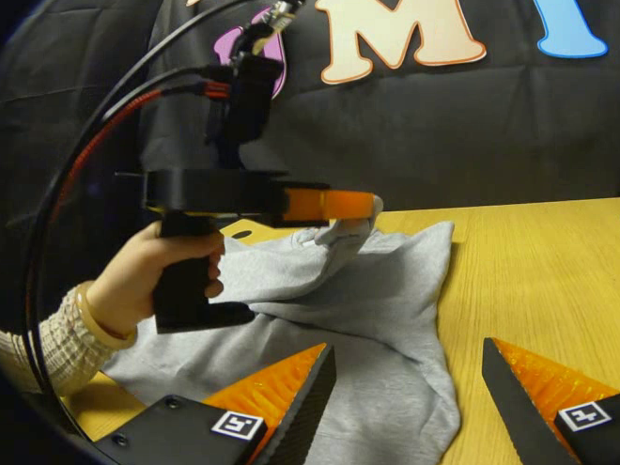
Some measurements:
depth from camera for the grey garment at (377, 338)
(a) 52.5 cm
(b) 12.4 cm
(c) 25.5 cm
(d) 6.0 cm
(c) 25.5 cm
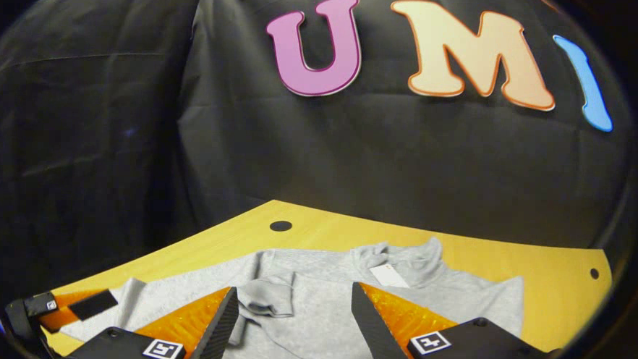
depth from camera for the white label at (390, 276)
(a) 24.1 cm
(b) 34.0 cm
(b) 34.0 cm
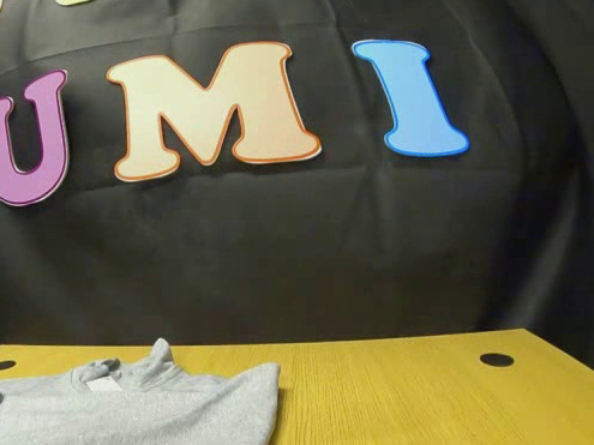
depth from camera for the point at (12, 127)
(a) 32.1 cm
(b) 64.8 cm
(b) 64.8 cm
